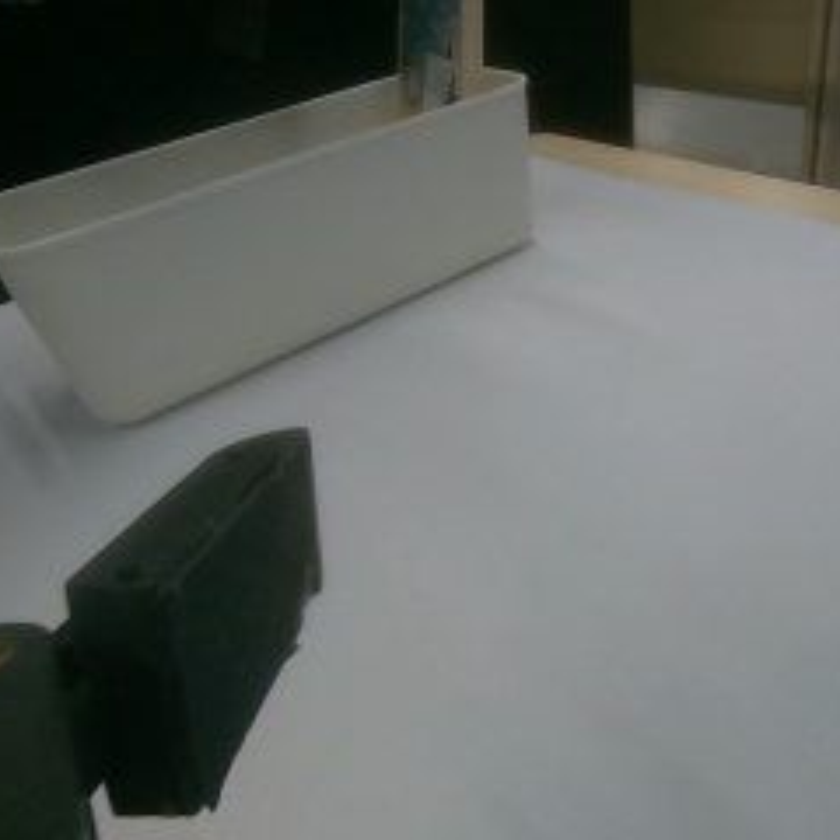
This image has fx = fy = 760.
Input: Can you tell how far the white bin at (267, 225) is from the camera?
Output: 34.8 centimeters
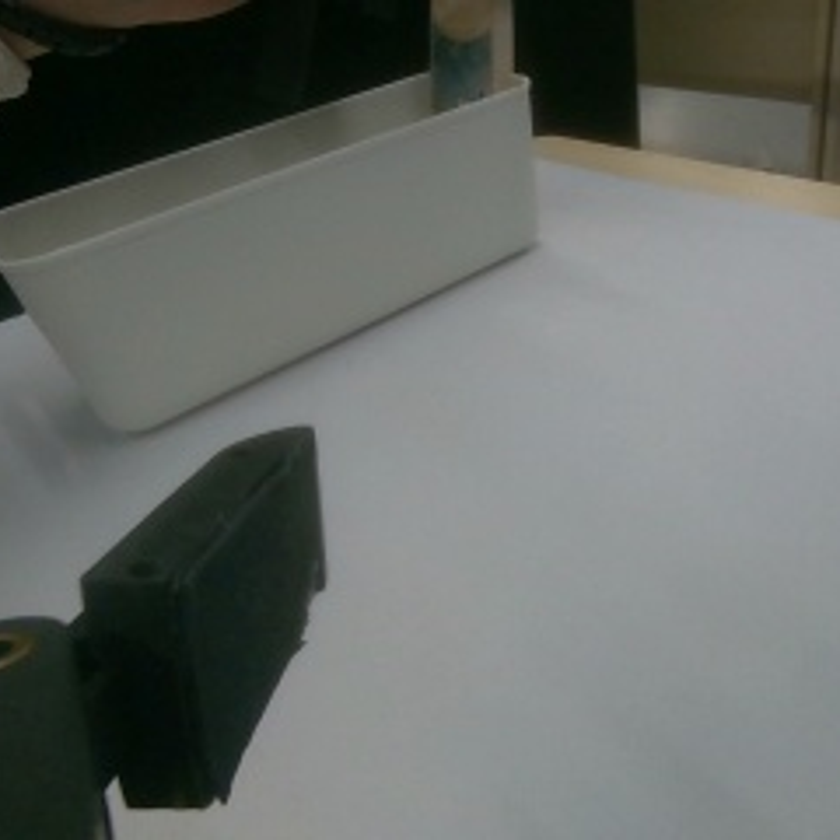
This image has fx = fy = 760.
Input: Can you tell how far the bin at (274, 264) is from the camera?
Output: 35.6 centimeters
